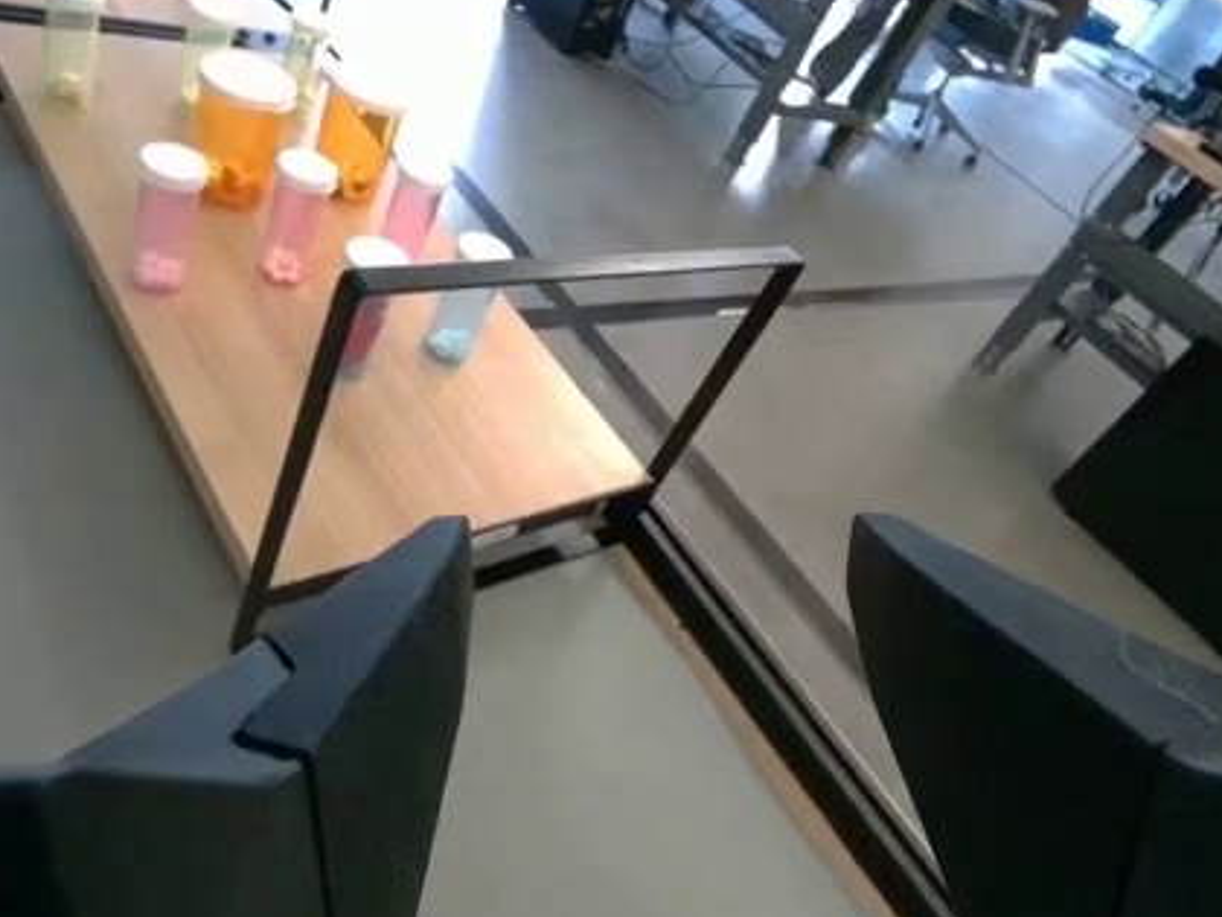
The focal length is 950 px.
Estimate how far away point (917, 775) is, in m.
0.092
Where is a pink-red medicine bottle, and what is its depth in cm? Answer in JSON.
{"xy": [176, 173], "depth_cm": 38.0}
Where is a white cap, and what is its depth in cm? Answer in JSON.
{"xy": [254, 80], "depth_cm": 45.2}
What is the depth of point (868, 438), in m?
2.348
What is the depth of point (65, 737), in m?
0.308
